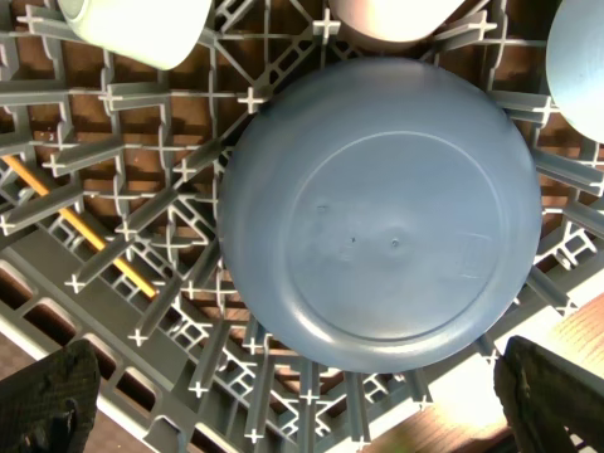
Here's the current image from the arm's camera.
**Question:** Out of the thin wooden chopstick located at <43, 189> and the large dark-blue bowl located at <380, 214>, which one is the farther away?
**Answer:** the thin wooden chopstick

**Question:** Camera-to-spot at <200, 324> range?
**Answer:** 35cm

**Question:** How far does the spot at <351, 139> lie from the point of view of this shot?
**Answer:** 20cm

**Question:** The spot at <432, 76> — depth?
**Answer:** 21cm

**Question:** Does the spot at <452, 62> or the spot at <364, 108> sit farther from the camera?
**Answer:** the spot at <452, 62>

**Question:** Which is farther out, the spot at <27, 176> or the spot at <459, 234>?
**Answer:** the spot at <27, 176>

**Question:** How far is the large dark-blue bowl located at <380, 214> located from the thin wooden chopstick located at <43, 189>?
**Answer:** 26cm

